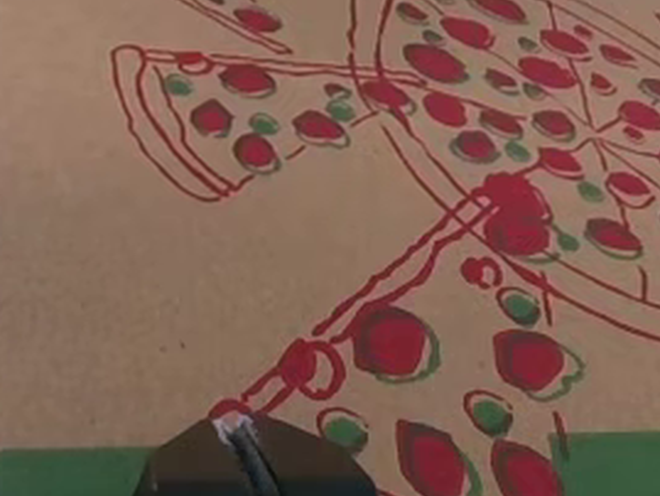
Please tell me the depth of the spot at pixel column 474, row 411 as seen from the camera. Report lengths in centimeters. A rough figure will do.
12 cm.

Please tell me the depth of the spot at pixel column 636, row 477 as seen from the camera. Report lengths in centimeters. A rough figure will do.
12 cm.

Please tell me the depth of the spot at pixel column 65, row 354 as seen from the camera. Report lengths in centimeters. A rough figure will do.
11 cm.

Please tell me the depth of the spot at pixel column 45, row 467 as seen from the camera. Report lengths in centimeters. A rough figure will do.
9 cm.

